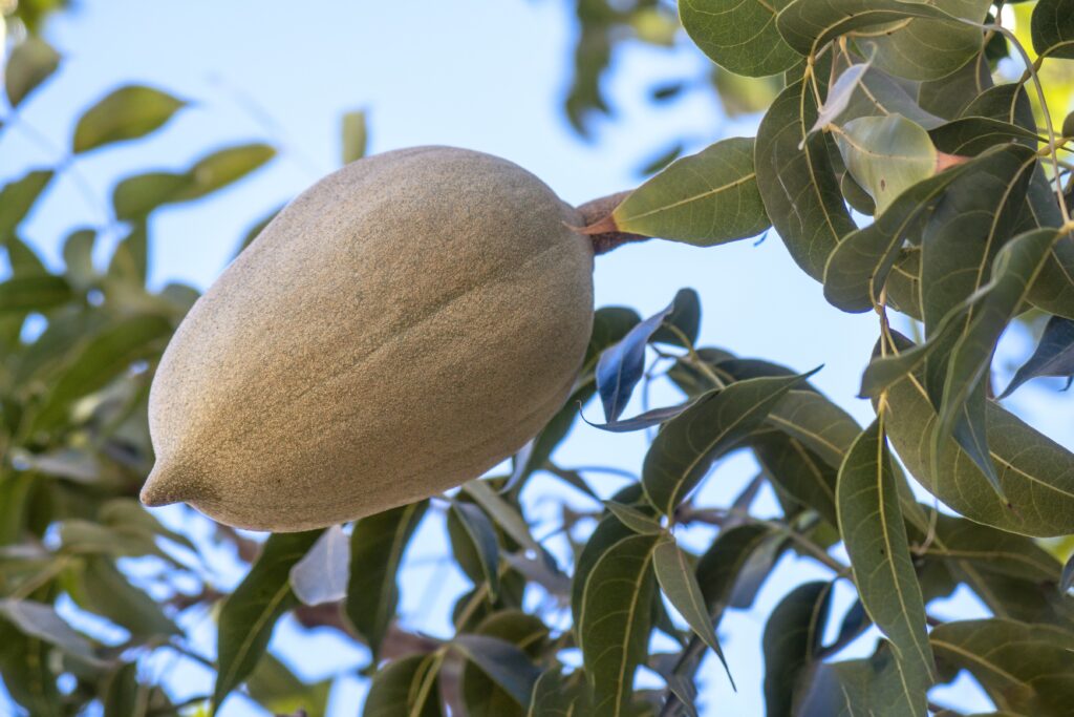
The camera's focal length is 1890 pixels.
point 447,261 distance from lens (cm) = 53.4
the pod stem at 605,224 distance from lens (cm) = 55.3
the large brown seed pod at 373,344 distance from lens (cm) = 52.0
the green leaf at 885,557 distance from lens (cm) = 51.1
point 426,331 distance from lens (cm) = 52.7
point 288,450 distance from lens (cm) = 52.0
